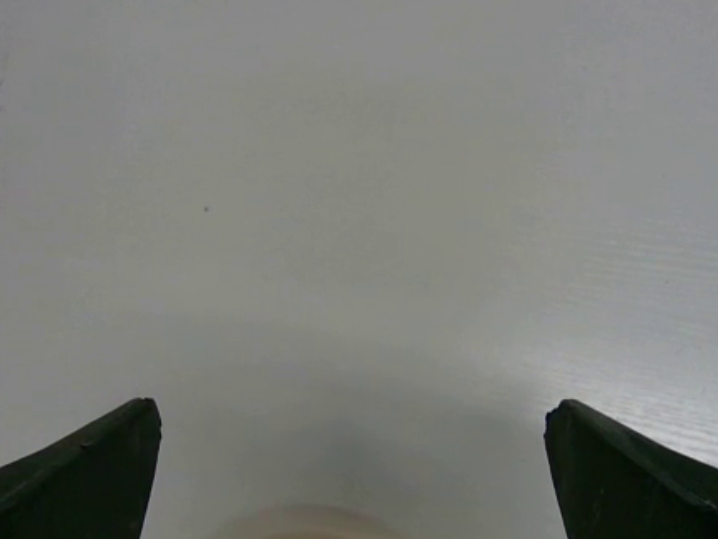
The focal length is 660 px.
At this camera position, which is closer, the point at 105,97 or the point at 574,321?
the point at 574,321

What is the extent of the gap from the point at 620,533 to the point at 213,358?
0.295m

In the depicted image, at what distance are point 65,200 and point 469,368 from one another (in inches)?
10.77

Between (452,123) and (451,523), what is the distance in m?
0.215

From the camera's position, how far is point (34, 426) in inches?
15.26

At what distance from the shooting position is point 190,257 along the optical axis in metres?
0.389

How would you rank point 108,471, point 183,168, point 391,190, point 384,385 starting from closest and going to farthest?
point 108,471 < point 384,385 < point 391,190 < point 183,168

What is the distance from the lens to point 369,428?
0.342 m

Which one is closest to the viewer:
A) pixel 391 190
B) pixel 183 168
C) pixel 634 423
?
pixel 634 423

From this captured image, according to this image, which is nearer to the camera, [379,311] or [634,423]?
[634,423]

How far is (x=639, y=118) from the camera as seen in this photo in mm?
348

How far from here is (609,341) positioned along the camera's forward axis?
0.325 metres

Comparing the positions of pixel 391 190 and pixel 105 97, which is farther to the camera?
pixel 105 97

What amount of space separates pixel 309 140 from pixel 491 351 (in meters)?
0.161

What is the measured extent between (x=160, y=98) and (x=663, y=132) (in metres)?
0.295

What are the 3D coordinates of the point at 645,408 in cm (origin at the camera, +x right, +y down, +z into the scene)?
(14.1, 6.8, 31.4)

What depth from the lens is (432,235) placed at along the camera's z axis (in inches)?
14.12

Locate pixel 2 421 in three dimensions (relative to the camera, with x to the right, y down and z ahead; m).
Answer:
(-0.219, 0.093, 0.394)

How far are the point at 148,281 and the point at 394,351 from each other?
0.155m

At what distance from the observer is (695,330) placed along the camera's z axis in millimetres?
318

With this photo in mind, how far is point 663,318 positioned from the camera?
322mm

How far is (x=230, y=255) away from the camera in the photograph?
38.3 centimetres

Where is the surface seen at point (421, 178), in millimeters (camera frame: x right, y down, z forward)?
(35, -50, 368)
